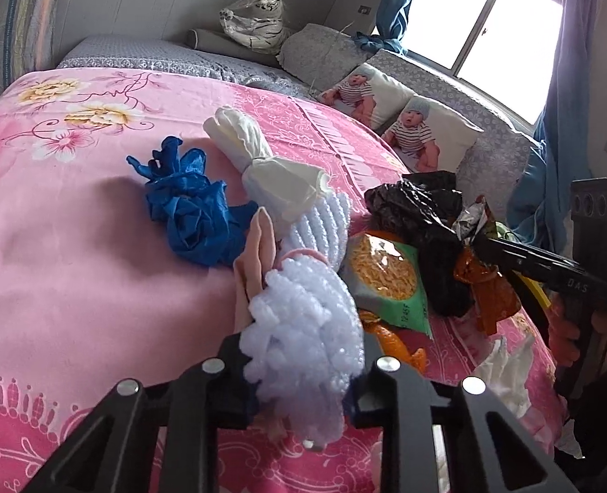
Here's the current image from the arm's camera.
Does the camera see the green noodle packet located at (386, 278) from a shorter distance than the plush tiger located at (257, 19)? (Y/N) Answer: Y
What distance separates point (105, 343) from the camera? Answer: 10.4 centimetres
State how much farther from the camera point (524, 249) is than the crumpled blue glove located at (191, 213). Answer: 3.2 centimetres
I need to know which is nearer the camera, point (271, 201) or point (145, 392). Answer: point (145, 392)
Distance of the black plastic bag located at (419, 213) from the lens? Answer: 21.2 centimetres
Distance of point (330, 77) from the lens? Answer: 159.9 centimetres
Pick the nearer of point (383, 68) and point (468, 112). Answer: point (468, 112)
Estimate, in the real 3D scene, the distance from the green noodle packet located at (386, 278) to the black plastic bag located at (419, 213). Answer: 8.1 centimetres
